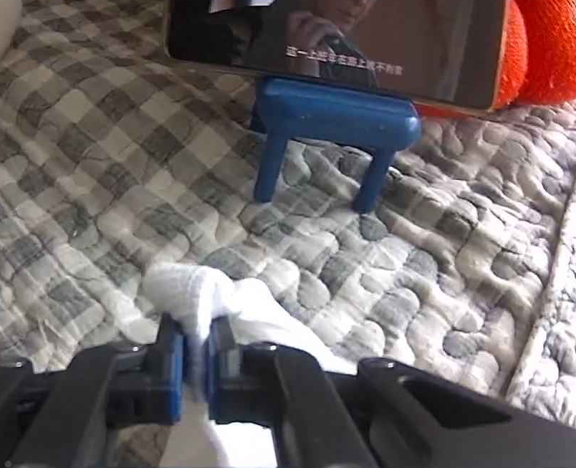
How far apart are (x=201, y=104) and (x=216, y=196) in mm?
56

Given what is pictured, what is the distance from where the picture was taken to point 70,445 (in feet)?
0.204

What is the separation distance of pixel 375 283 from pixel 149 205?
4.37 inches

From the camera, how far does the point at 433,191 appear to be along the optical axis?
0.909 ft

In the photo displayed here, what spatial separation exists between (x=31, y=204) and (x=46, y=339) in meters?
0.076

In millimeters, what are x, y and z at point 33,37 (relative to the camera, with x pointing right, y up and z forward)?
(-159, 125, 295)

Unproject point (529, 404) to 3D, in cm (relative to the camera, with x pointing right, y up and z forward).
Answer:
(10.2, -7.0, 19.8)

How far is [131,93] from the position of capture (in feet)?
0.885

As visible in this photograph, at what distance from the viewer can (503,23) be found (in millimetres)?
238

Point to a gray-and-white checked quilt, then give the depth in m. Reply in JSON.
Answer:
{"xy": [70, 194], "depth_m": 0.246}

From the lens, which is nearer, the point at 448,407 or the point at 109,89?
the point at 448,407

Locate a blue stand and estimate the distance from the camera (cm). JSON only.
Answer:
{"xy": [332, 137], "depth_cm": 22.8}

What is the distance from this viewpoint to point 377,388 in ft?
0.277

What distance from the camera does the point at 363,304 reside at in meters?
0.234

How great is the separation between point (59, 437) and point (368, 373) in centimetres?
5.1

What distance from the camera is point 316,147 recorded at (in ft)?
0.923

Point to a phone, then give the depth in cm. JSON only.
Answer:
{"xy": [335, 4], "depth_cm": 22.0}

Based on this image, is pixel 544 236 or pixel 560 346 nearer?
pixel 560 346

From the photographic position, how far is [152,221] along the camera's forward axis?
0.241 meters

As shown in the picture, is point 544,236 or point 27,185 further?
point 544,236
